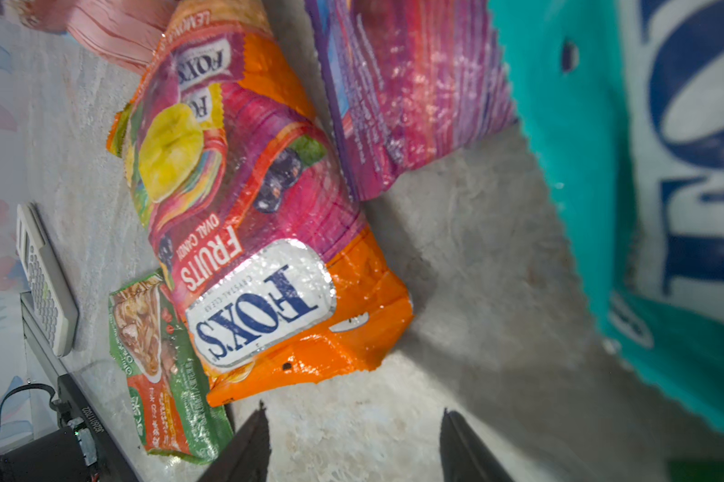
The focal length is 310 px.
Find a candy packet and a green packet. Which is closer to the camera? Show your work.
Candy packet: pixel (288, 296), depth ≈ 11.4 cm
Green packet: pixel (182, 427), depth ≈ 19.1 cm
Compare the depths: 11.4 < 19.1
Closer to the camera: candy packet
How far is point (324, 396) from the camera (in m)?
0.142
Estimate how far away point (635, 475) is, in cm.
8.1
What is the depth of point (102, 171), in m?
0.254
